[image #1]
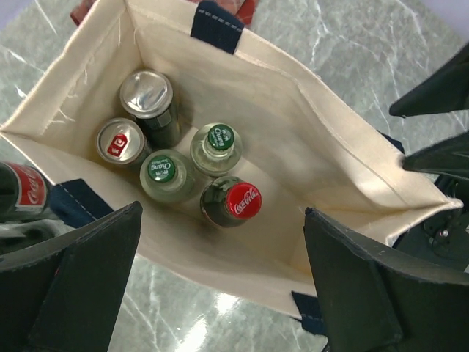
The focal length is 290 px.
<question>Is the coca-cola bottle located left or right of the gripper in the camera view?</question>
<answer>Left</answer>
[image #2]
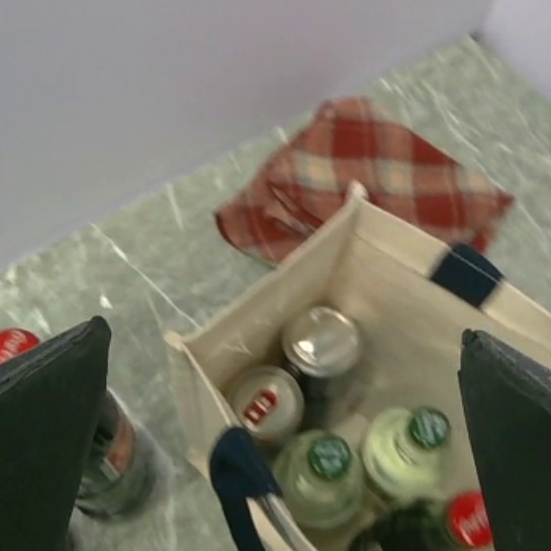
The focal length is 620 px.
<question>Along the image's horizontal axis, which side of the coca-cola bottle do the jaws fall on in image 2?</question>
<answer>Left</answer>
